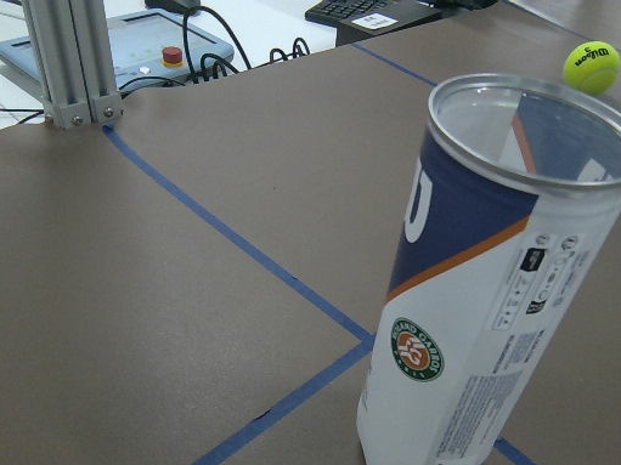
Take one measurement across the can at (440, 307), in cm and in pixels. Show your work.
Actual size ≈ 20.4 cm
Opposite edges: (362, 450), (563, 87)
Size in the image = √((563 − 362)² + (450 − 87)²) = 415 px
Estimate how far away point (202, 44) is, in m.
0.914
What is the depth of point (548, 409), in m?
0.371
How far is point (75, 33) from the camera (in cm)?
49.8
